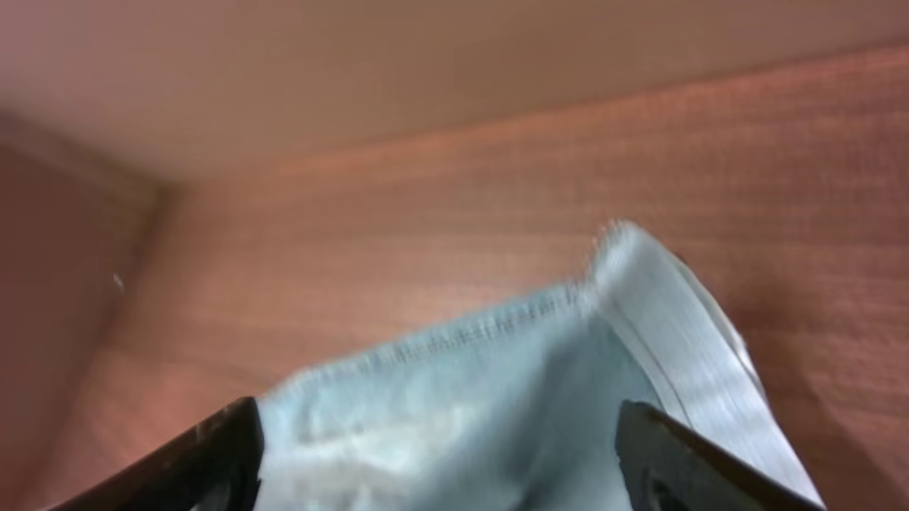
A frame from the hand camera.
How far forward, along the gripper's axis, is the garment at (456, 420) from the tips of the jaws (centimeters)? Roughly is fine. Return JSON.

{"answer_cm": 14}

